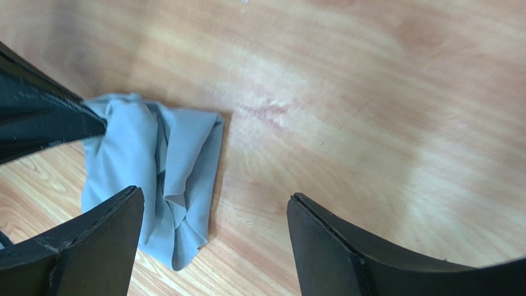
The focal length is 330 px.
Input: Project the fingertip-to-cloth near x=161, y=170 vector onto the approach axis: how long is it? Answer in millimetres. Leave out the unit.
Output: 39
Input: left or right of the jaws: the cloth
Output: left
